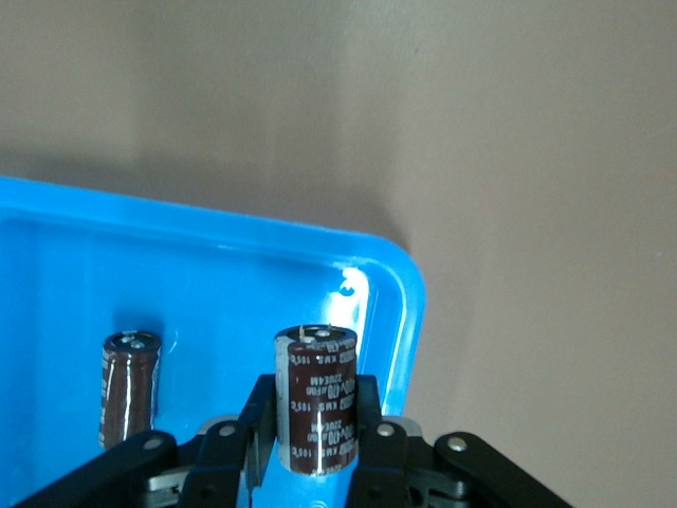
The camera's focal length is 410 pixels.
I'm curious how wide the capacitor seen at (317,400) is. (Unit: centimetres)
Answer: 2.7 cm
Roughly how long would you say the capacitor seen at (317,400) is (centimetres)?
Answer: 5.1 cm
